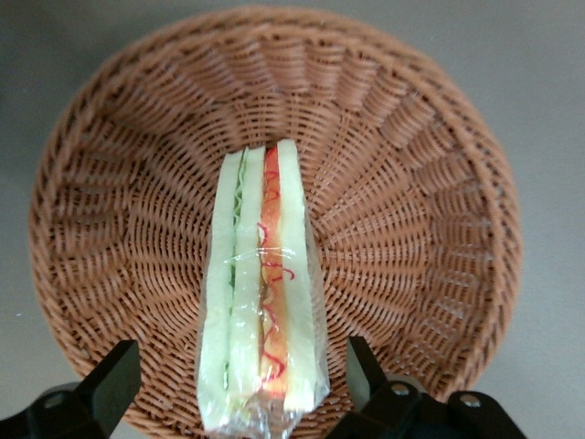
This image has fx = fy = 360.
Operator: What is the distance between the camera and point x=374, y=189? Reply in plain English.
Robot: Looks like 0.235 metres.
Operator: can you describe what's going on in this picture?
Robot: a round brown woven basket sits on a plain grey surface, seen from above. inside it is a sandwich in clear wrapping, with white bread and red and green bits showing. two black gripper fingers poke in at the bottom corners.
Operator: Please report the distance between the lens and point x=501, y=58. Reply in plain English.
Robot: Point x=501, y=58 sits about 0.231 metres away.
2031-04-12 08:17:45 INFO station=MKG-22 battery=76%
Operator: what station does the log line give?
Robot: the station is MKG-22.
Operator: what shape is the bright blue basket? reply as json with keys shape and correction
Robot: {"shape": "round", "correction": "the basket is brown, not bright blue"}
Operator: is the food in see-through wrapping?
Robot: yes, it's in clear plastic
